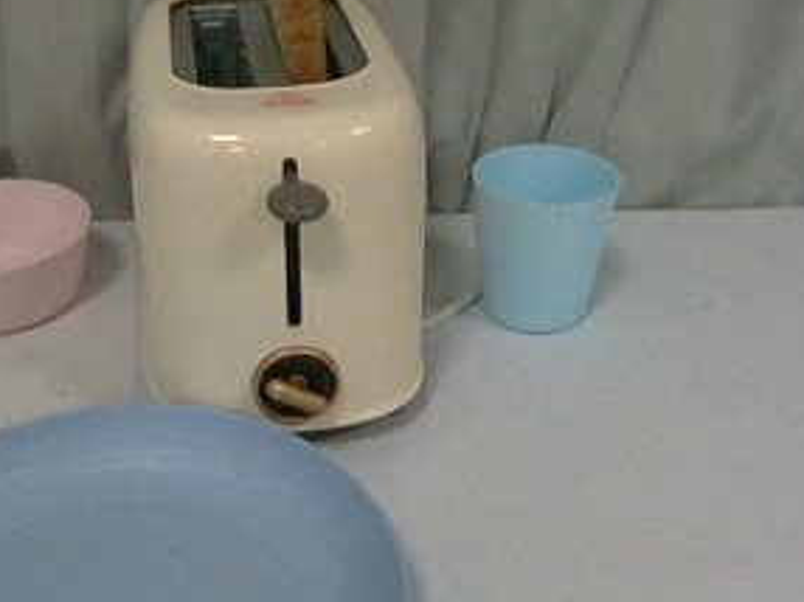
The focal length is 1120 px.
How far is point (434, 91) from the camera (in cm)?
67.1
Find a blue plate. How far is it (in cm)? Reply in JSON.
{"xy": [175, 592], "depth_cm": 44.1}
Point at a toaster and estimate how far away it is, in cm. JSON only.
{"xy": [279, 192], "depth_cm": 45.1}
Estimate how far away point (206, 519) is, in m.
0.48
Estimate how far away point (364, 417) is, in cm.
52.4
